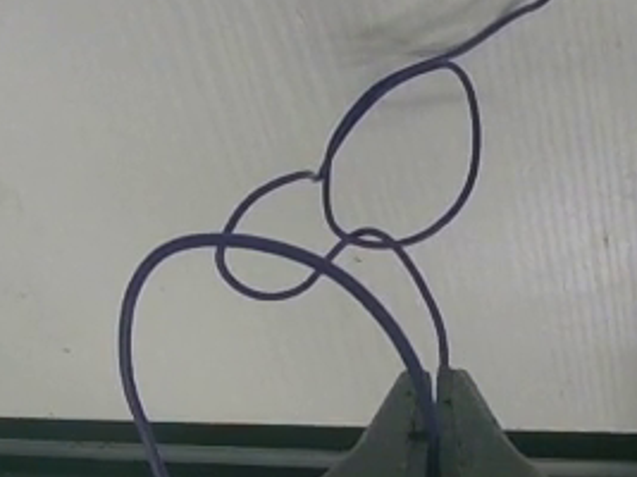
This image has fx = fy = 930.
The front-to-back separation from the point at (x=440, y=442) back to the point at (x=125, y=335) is ten inches.
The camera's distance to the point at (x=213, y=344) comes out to fourteen inches.
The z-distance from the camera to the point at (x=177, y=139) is eleven inches.
